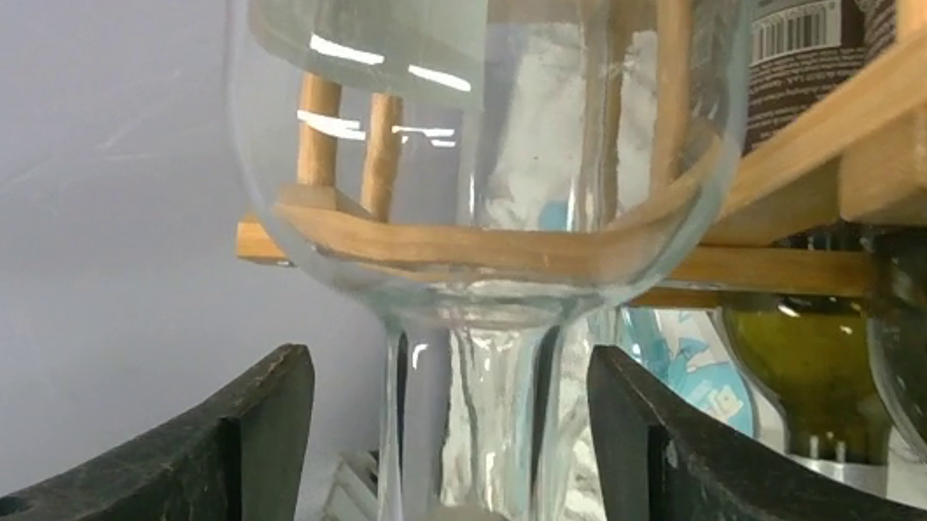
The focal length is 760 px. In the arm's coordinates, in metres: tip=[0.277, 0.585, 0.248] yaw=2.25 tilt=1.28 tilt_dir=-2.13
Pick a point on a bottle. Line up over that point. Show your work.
Bottle: at (798, 341)
Going straight down, the gripper lands at: (777, 398)
Error right in the picture ≈ 0.011 m
Error up in the picture ≈ 0.015 m
Picture right, in the arm's axes = (cos(yaw), sin(yaw)) = (cos(2.25), sin(2.25)) = (-0.628, 0.778)
Picture up, in the arm's axes = (-sin(yaw), cos(yaw)) = (-0.778, -0.628)
Move = error right × picture right + error up × picture up = 0.011 × (-0.628, 0.778) + 0.015 × (-0.778, -0.628) = (-0.019, -0.001) m
New position = tip + move = (0.277, 0.585) + (-0.019, -0.001) = (0.258, 0.584) m
Length of the move = √((-0.019)² + (-0.001)²) = 0.019 m
Lined up already (within 0.02 m)? 0.019 < 0.02, so yes
